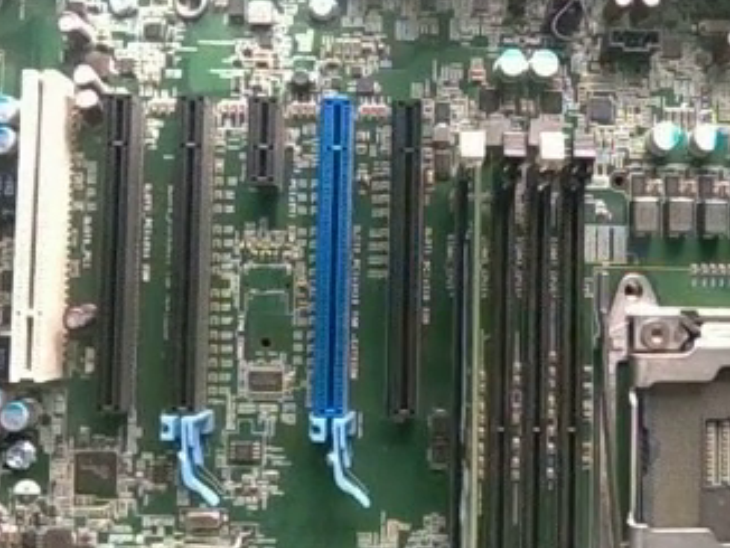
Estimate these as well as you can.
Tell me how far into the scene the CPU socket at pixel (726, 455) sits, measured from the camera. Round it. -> 25 centimeters
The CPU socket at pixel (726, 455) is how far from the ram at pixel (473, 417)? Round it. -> 8 centimeters
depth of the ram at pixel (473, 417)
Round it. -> 24 centimeters
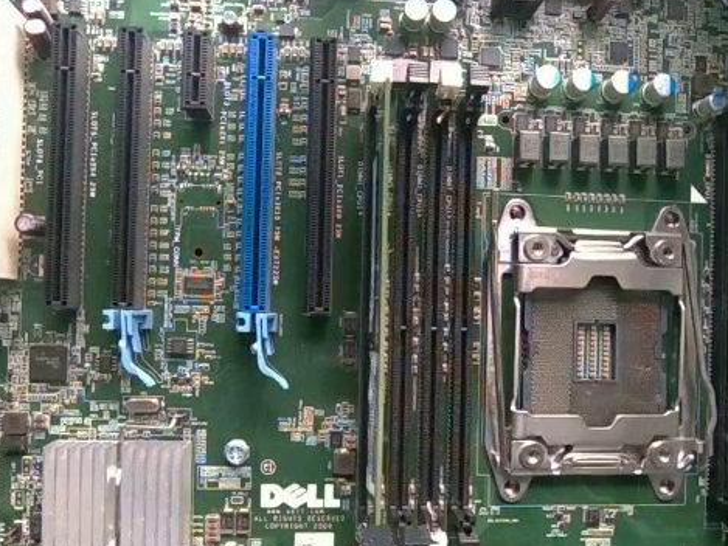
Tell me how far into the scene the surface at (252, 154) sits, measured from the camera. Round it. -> 20 centimeters
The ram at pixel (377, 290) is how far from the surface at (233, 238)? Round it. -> 5 centimeters
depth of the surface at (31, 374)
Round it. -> 20 centimeters
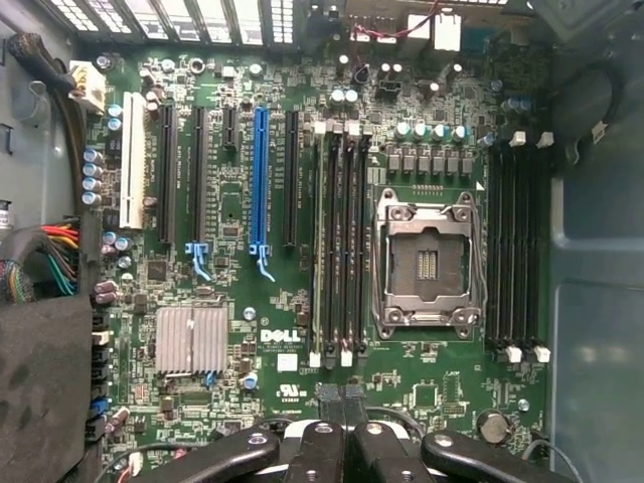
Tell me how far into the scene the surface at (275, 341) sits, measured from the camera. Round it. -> 27 centimeters
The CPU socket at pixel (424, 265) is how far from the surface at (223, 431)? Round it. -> 17 centimeters
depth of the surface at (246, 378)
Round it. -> 26 centimeters
